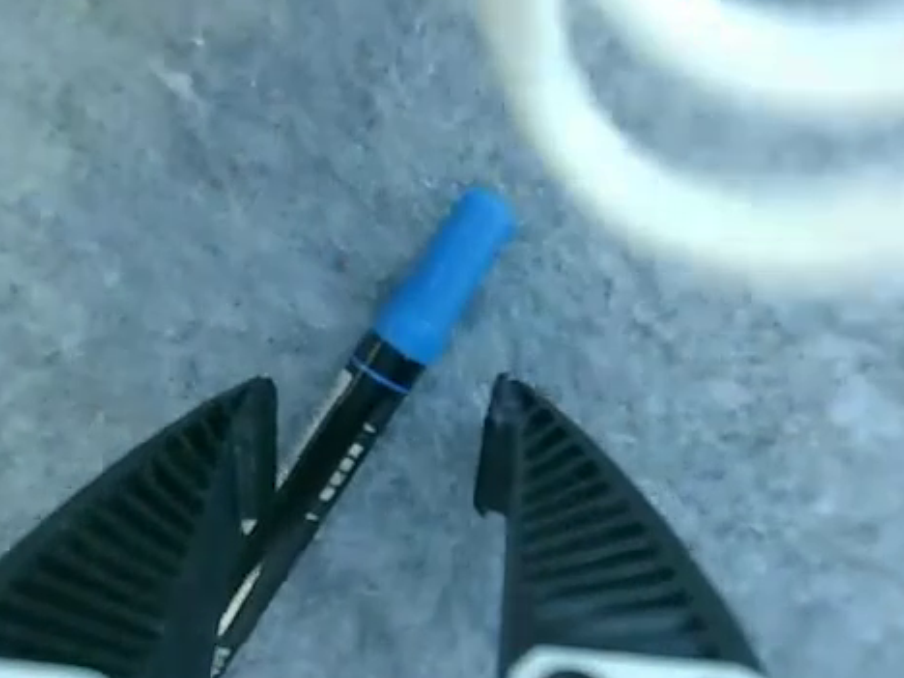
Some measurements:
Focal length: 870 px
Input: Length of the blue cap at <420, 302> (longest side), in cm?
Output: 2.7 cm or so.
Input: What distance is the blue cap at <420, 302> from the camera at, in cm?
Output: About 12.4 cm.
